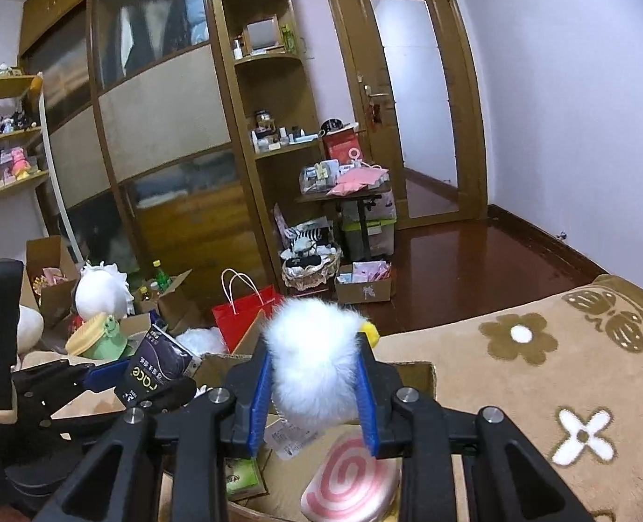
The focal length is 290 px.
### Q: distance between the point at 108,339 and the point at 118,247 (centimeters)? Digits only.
98.7

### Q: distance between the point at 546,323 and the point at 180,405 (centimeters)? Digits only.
46.0

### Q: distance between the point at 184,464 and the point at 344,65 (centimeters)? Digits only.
189.7

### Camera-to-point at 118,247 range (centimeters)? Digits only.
138.7

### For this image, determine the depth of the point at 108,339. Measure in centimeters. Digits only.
64.4

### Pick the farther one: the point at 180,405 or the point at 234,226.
point at 234,226

